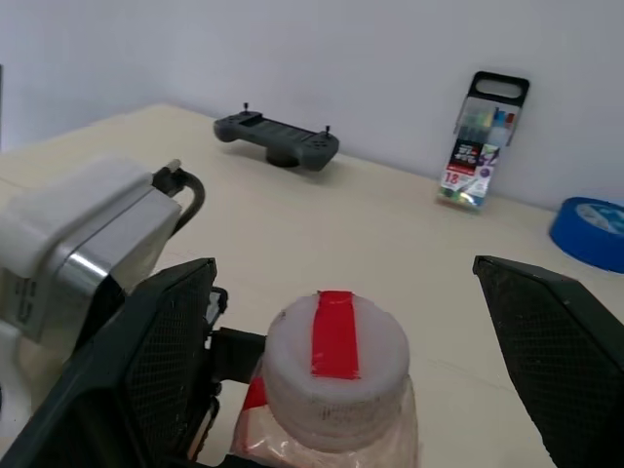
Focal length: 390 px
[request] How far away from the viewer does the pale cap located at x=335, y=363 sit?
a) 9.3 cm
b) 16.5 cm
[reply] a
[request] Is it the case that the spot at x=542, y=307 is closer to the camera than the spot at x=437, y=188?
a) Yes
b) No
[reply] a
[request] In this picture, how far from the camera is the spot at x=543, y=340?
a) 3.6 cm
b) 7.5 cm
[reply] b
